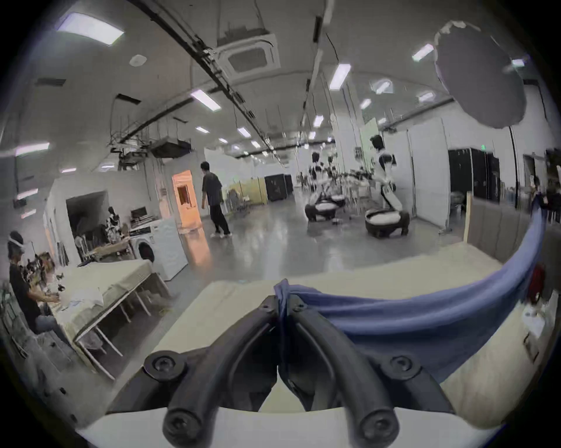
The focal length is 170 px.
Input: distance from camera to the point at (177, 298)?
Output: About 157cm.
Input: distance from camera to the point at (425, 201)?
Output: About 229cm.
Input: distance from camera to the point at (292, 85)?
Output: About 509cm.
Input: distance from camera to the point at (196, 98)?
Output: About 280cm.
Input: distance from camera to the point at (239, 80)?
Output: About 441cm.
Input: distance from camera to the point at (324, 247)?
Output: About 241cm.
